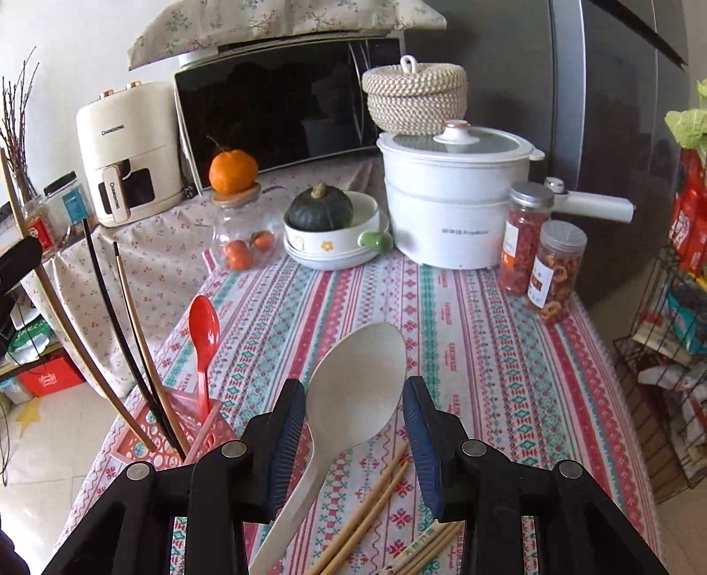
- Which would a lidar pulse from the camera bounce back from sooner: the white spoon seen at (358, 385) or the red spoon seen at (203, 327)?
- the white spoon
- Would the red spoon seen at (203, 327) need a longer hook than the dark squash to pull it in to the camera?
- no
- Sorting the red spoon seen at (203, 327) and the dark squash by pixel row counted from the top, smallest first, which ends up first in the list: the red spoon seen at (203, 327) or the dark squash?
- the dark squash
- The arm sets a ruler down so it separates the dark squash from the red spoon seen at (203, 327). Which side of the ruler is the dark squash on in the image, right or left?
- right
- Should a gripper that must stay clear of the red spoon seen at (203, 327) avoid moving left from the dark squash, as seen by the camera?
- yes
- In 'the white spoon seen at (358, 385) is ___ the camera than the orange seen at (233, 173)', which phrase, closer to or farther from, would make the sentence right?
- closer to
